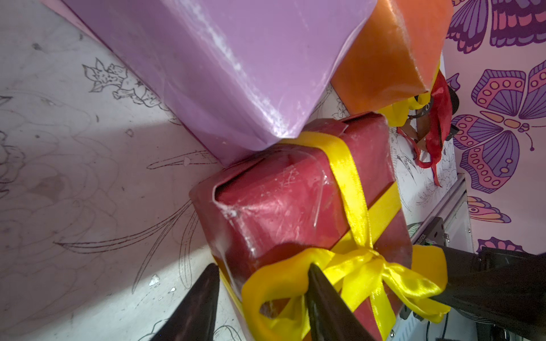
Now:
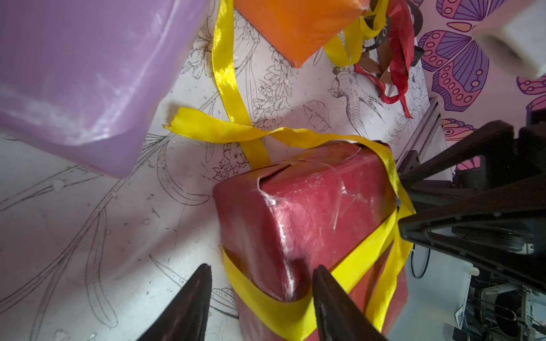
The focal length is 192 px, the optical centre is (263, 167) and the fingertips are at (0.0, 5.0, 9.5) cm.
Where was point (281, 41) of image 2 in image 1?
[349, 96]
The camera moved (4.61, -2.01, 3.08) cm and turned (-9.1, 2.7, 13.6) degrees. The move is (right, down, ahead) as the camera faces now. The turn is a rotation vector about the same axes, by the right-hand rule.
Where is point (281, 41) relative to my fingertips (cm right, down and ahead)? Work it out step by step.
Match in image 1: (349, 96)
Lens distortion: small
Without the rotation = (349, 96) rotated by (9.1, -2.7, -13.6) degrees = (321, 42)
Parallax in x = 321 - 281 = 40 px
Pixels from centre = 321 - 263 = 58 px
Depth = (focal length * move right - pixels from centre * move ahead) / parallax = (192 * 4.61 - 58 * 3.08) / 40 = (885.12 - 178.64) / 40 = 706.48 / 40 = 17.7 cm
Right of the camera ≈ 1.7 cm
Down from the camera ≈ -11.0 cm
Offset = (right, down, depth) - fingertips = (1.7, -11.0, 17.7) - (0.0, 5.0, 9.5) = (1.7, -16.0, 8.2) cm
Between the fingers? no
